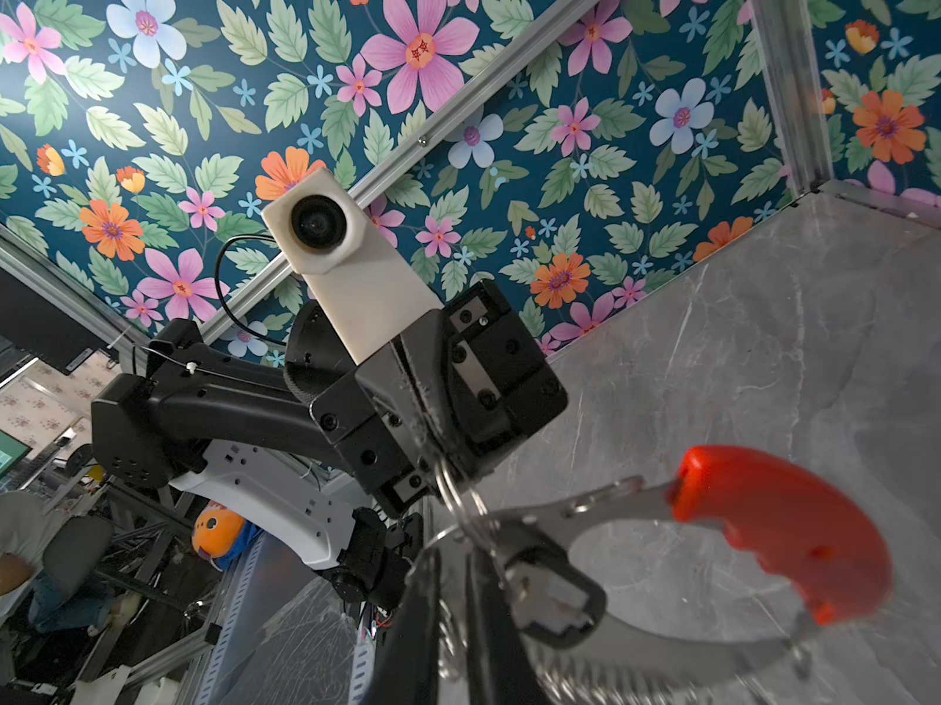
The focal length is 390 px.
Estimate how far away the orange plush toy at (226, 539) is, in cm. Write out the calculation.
Physical size ~ 12.1 cm
Opposite edges: (197, 517), (243, 552)
Size in the image = sqrt((243 - 197)**2 + (552 - 517)**2) = 58 px
Distance from the camera = focal length * physical size / size in the image = 390 * 12.1 / 58 = 81.4 cm
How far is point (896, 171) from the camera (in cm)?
48.5
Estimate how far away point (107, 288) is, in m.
0.653
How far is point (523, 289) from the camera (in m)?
0.702
